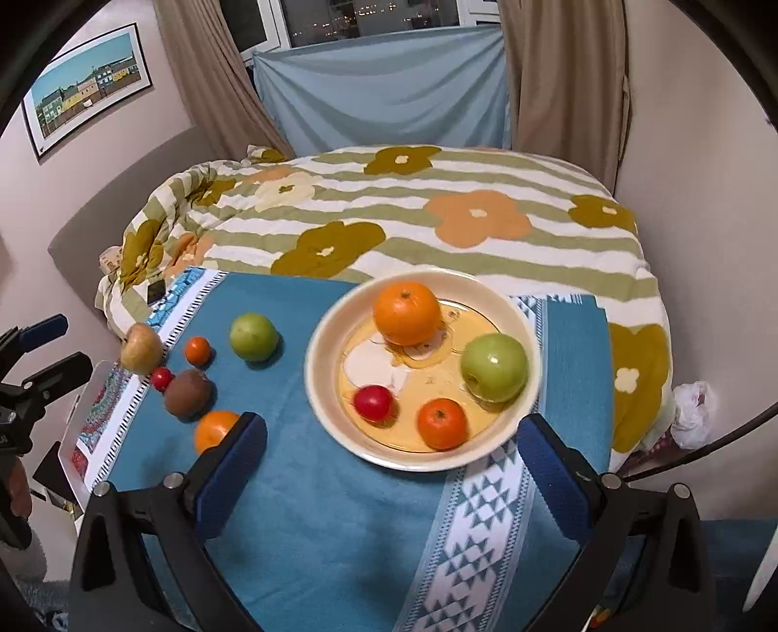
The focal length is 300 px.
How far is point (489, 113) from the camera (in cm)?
106.7
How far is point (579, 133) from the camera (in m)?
0.889
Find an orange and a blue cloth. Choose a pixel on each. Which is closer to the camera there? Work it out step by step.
Orange: at (406, 312), depth ≈ 25.2 cm
Blue cloth: at (436, 86), depth ≈ 102.5 cm
Depths: 25.2 < 102.5
Answer: orange
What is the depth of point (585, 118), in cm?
81.4
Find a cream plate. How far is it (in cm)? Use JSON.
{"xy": [450, 286], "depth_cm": 30.1}
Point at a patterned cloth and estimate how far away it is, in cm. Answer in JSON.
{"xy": [530, 224], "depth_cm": 67.5}
